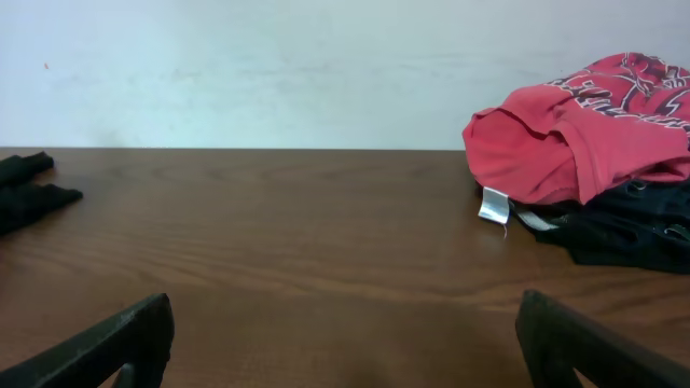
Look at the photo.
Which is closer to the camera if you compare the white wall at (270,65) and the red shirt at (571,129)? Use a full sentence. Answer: Of the white wall at (270,65) and the red shirt at (571,129), the lower depth value goes to the red shirt.
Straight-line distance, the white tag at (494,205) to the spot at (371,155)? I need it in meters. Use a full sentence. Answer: Measured point to point, the white tag at (494,205) and the spot at (371,155) are 0.244 m apart.
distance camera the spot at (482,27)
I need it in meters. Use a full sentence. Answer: The distance from the camera to the spot at (482,27) is 0.501 m.
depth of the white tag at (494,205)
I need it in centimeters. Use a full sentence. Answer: The depth of the white tag at (494,205) is 40.7 cm.
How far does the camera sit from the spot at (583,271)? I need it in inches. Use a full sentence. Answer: The camera is separated from the spot at (583,271) by 13.2 in.
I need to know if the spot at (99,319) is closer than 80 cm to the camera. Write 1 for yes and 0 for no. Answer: 1
